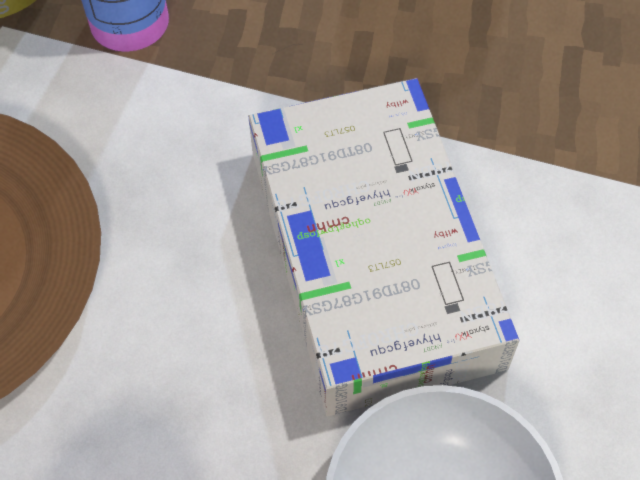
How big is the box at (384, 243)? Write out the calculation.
Physical span ≈ 16.0 cm
Opposite edges: (343, 94), (424, 385)
Span in pixels = √((424 - 343)² + (385 - 94)²) = 302 px
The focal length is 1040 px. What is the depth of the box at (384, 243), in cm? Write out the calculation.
Distance from the camera = focal length · physical span / span in pixels = 1040 · 16.0 / 302 = 55.1 cm
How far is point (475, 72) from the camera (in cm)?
60.3
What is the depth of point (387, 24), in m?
0.62
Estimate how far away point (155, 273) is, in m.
0.54
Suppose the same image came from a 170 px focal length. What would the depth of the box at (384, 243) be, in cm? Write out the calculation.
Distance from the camera = focal length · physical span / span in pixels = 170 · 16.0 / 302 = 9.0 cm
